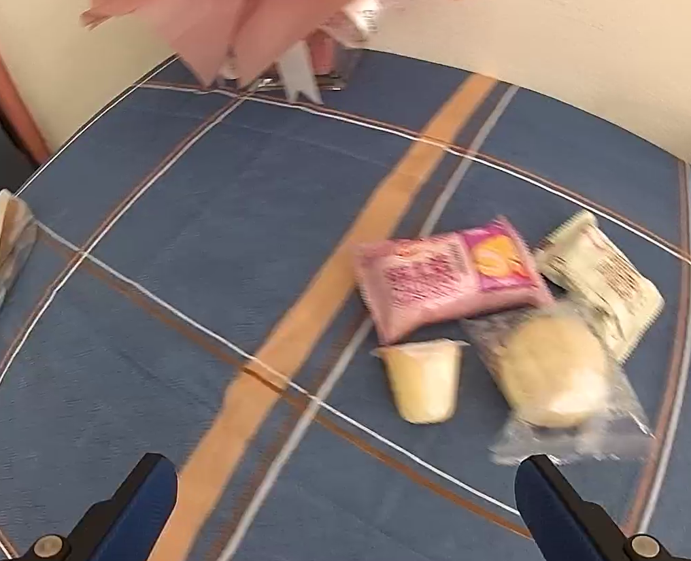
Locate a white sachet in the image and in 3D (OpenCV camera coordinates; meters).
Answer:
(600, 281), at (0.159, -0.005, 0.227)

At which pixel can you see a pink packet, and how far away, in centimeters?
(447, 275), 21.7 centimeters

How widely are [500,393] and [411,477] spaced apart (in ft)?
0.22

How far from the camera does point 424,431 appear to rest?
0.20 metres

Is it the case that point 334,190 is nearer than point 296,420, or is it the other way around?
point 296,420

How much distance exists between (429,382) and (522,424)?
1.98 inches

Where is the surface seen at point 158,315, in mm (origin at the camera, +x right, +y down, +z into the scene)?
(-124, 20, 258)

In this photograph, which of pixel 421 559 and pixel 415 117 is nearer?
pixel 421 559

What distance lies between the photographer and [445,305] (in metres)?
0.21

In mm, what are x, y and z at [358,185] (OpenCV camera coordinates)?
(9, -72, 308)

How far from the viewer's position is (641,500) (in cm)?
16.7

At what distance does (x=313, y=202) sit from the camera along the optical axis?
30.2 centimetres

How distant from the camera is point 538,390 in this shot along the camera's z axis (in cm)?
17.7

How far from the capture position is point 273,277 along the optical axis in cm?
26.7

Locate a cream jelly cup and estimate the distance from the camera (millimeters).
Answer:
[424, 380], 192 millimeters

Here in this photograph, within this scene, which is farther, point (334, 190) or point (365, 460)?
point (334, 190)

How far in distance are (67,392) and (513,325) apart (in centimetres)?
28.4

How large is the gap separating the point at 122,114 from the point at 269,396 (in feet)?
1.35

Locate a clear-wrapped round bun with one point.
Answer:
(551, 369)

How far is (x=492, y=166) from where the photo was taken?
311mm

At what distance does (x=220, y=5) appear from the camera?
25.2cm
